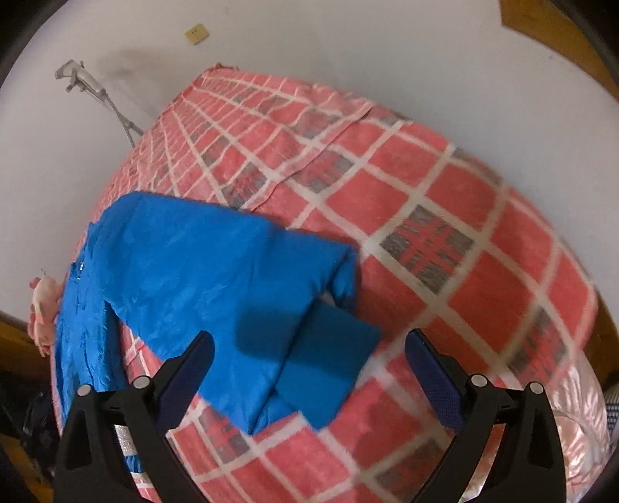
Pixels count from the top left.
Of the surface at (486,336) and the surface at (161,90), the one in front from the camera's view is the surface at (486,336).
Looking through the camera, the surface at (373,194) is about 14.9 centimeters away.
Of the surface at (423,317) and the surface at (123,253), the one in front from the camera's view is the surface at (423,317).
The distance between the camera and the surface at (272,100) comes out to 25.2 centimeters.
